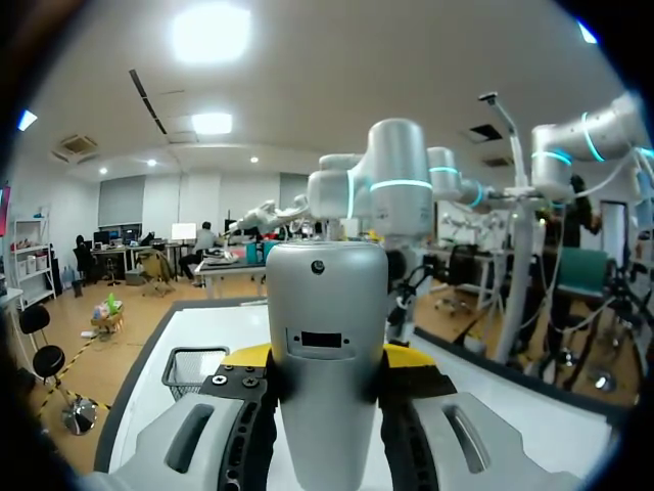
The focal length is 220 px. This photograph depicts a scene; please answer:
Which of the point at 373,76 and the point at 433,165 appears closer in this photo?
the point at 433,165

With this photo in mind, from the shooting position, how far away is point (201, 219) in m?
4.184

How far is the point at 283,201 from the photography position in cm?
503.6

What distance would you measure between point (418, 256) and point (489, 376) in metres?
0.269

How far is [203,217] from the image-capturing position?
13.804 ft

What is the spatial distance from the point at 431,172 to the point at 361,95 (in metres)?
2.150

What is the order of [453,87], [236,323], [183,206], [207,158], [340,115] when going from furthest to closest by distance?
1. [183,206]
2. [207,158]
3. [340,115]
4. [453,87]
5. [236,323]

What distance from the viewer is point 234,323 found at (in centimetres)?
51.3

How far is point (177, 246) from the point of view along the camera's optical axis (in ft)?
12.118

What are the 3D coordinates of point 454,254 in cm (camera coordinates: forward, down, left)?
(236.4, 1.3, -149.6)

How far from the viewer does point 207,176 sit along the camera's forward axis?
4151mm

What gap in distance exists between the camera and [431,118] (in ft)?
7.651

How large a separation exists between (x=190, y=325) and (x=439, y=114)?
3.210m

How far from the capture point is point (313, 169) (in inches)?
194.26

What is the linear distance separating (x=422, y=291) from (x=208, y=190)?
509.7cm

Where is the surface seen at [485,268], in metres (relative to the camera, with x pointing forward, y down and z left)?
(2.346, 0.204, -2.034)

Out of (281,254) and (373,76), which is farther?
(373,76)

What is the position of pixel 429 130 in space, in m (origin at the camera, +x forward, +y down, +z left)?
(2.694, -1.882, -1.493)

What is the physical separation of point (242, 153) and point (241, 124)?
105.9 cm

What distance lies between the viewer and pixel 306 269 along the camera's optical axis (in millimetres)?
74

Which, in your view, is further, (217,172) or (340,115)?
(217,172)

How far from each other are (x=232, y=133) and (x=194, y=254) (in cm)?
228.2

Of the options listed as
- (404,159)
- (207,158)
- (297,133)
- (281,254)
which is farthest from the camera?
(207,158)
